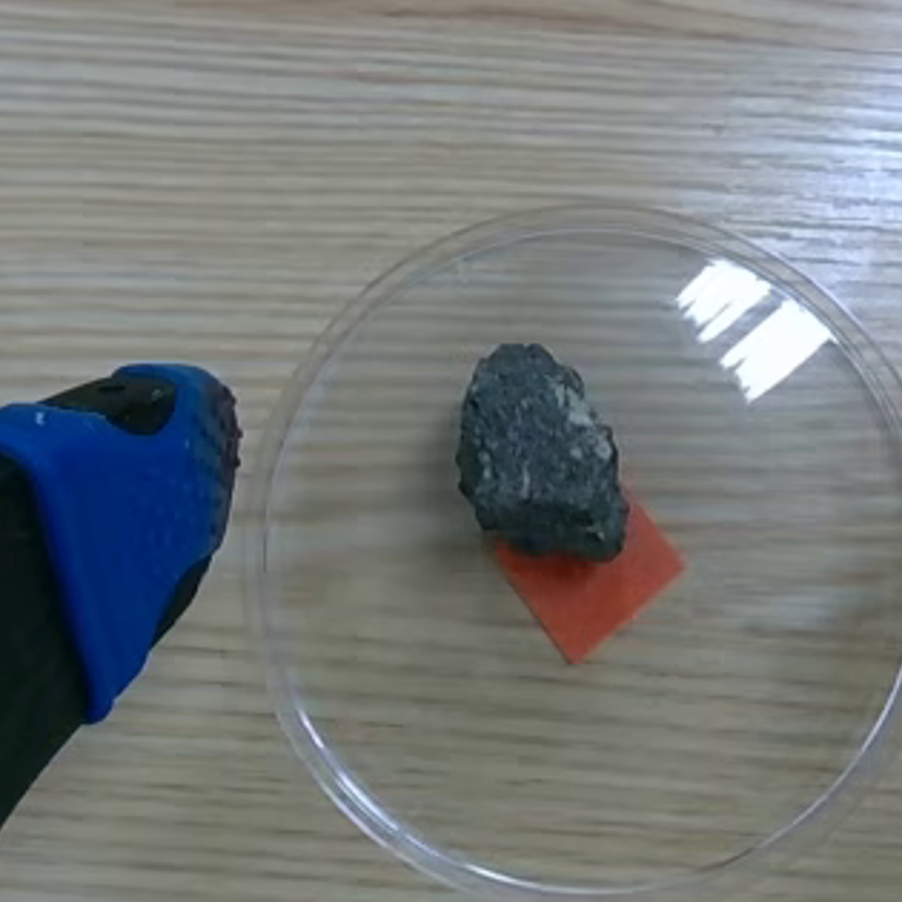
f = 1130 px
Could you estimate how far the petri dish near (x=634, y=777) is from the camera?
Around 155 millimeters.
Compared to 38 millimeters, is the dark grey mineral near (x=536, y=459) wider? (yes/no)
No.
Work out how far the dark grey mineral near (x=536, y=459) is from the camera's viewpoint.
Around 138 millimeters.
